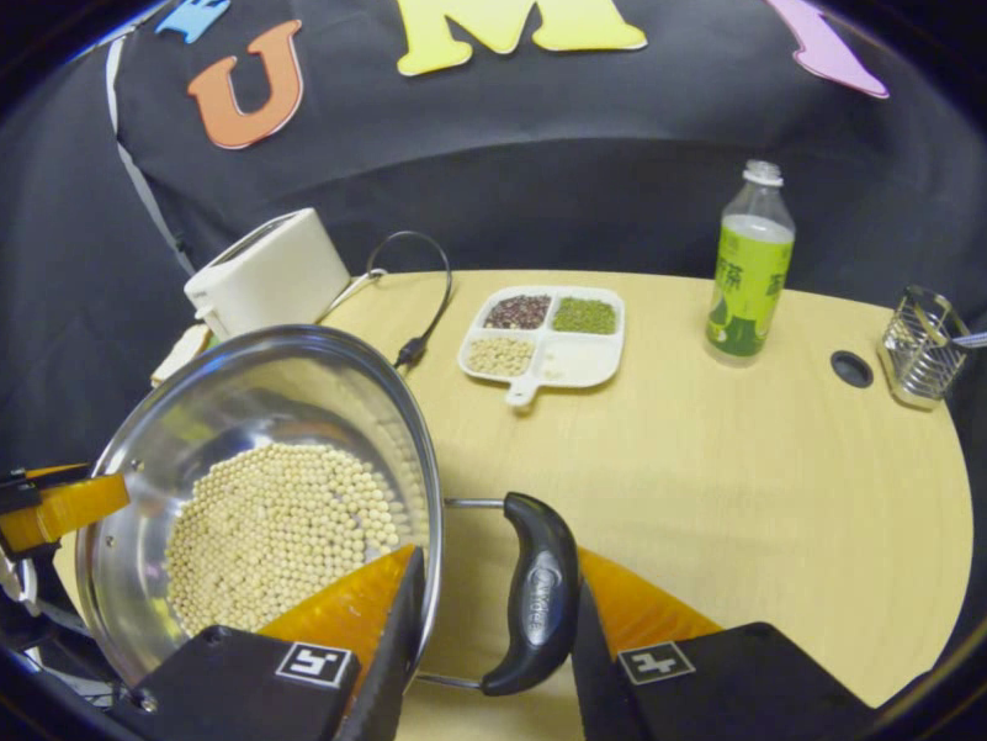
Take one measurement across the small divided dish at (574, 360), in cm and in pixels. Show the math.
Real size ≈ 16.4 cm
Opposite edges: (461, 347), (622, 347)
Size in pixels = 622 - 461 = 161 px
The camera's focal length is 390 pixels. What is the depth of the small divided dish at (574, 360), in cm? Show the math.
Distance = focal length × real size / size in pixels = 390 × 16.4 / 161 = 39.7 cm
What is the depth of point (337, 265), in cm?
55.9
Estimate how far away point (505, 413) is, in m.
0.355
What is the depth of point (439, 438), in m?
0.352
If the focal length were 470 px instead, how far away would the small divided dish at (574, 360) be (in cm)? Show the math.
Distance = focal length × real size / size in pixels = 470 × 16.4 / 161 = 47.9 cm
